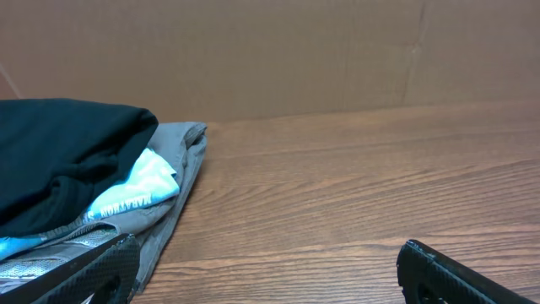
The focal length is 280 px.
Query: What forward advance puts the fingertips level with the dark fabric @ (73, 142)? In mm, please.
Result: roughly 187 mm
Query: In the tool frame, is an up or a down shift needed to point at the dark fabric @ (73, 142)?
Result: down
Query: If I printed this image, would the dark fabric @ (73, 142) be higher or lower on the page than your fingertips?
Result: higher
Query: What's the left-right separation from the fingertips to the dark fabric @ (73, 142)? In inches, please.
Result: left 8.1 in
